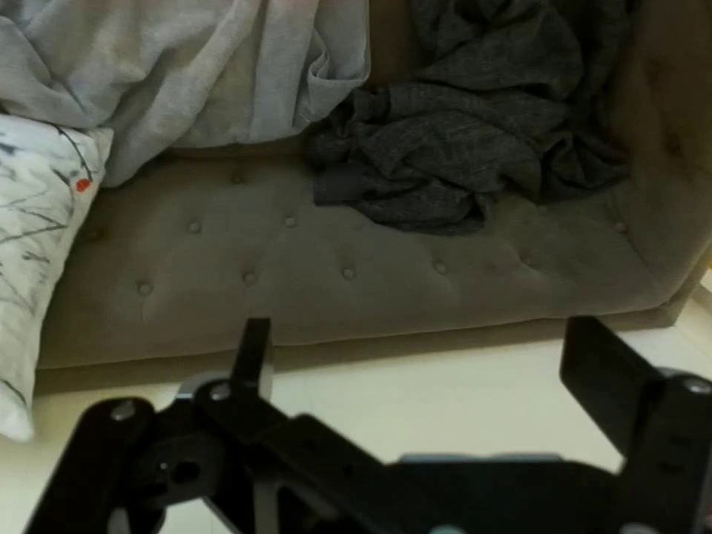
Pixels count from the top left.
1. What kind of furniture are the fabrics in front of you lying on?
A tufted, upholstered sofa
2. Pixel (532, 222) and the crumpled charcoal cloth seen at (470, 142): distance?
About 23.6cm.
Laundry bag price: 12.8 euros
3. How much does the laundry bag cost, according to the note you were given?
The laundry bag costs 12.8 euros.
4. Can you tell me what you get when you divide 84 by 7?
84 divided by 7 is 12.
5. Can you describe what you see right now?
Beyond my black gripper, a light grey cloth, a crumpled dark grey cloth and a white patterned pillow lie on a brownish-grey button-tufted sofa above a pale floor.
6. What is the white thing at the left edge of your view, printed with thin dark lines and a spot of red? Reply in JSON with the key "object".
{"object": "pillow"}
